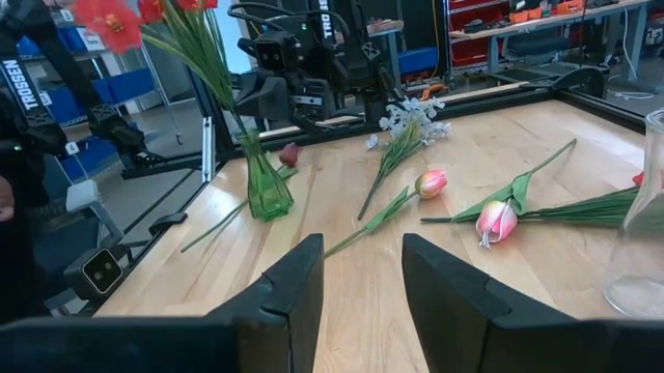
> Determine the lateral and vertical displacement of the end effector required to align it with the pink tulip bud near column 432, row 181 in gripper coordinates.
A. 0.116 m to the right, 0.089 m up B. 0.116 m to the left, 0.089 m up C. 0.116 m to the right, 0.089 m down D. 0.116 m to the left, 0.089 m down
C
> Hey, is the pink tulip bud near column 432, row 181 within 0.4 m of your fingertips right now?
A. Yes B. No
A
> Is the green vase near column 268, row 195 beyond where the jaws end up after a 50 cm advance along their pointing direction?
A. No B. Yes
A
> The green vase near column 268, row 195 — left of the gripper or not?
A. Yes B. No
A
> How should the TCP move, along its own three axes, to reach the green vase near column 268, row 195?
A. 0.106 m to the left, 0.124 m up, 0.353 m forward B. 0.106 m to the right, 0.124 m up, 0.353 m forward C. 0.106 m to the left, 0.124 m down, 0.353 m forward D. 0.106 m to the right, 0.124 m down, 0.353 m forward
C
